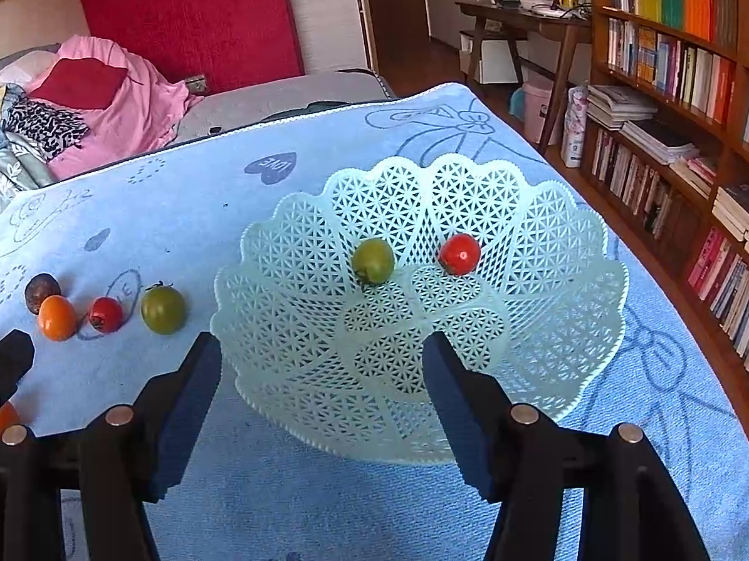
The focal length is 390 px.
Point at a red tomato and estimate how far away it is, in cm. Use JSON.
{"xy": [460, 253], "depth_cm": 23.1}
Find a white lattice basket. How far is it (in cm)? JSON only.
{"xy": [324, 352], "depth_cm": 21.7}
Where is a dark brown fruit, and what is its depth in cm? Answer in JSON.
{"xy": [42, 285], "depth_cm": 29.9}
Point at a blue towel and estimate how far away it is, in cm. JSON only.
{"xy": [282, 539], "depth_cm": 14.2}
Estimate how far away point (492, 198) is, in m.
0.242
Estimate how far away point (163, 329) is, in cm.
25.1
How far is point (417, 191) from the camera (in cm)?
27.2
